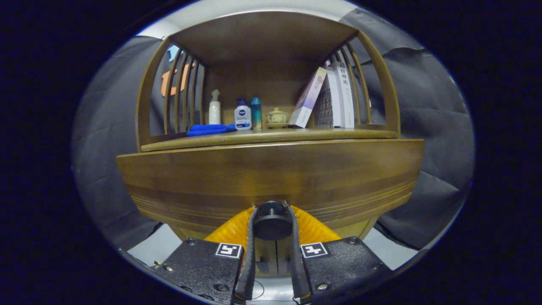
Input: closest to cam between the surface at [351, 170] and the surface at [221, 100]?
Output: The surface at [351, 170].
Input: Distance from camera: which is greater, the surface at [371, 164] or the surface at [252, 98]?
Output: The surface at [252, 98].
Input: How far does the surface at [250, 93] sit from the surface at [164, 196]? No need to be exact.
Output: About 0.49 m.
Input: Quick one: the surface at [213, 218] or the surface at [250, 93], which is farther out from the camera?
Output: The surface at [250, 93].
